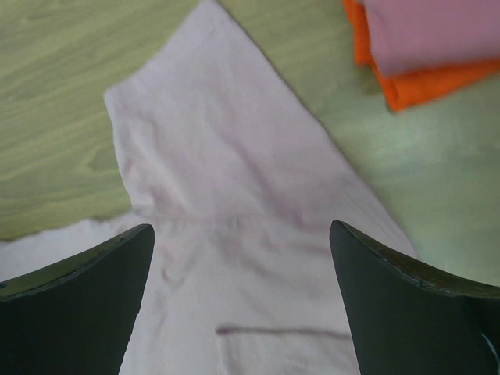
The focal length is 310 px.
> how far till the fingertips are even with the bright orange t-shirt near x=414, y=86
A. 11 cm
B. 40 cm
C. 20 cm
A. 11 cm
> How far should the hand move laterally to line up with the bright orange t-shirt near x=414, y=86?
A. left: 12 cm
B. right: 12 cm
B. right: 12 cm
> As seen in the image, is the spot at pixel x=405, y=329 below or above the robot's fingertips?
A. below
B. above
A. below
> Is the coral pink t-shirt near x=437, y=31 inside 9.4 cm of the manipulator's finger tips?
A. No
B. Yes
A. No
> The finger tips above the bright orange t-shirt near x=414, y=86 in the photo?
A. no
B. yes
A. no
